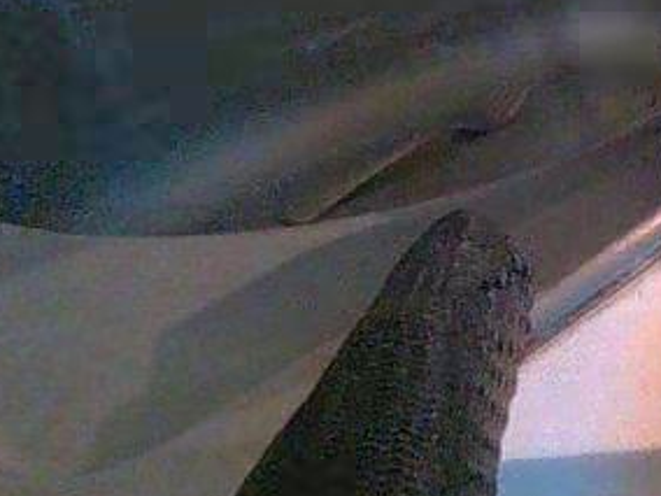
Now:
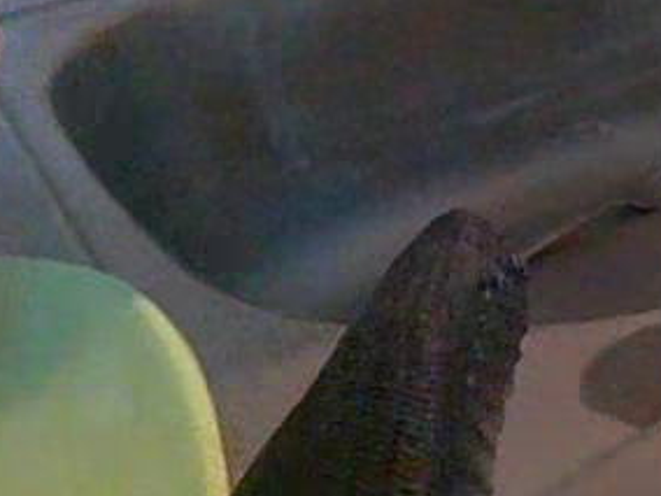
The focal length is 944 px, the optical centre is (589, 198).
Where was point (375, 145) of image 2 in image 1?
[195, 74]
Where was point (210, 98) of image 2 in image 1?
[0, 27]
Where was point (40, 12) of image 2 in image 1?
out of view
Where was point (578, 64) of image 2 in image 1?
out of view
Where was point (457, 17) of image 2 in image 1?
out of view
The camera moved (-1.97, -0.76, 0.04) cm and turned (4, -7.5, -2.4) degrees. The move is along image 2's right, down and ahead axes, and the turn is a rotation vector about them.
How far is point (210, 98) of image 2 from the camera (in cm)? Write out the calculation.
Same point in image 1: (0, 27)
Lens distortion: too large to triangulate
Depth ≈ 43.0 cm
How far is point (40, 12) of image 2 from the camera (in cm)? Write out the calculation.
Same point in image 1: out of view, so can't triangulate
Depth ≈ 39.7 cm
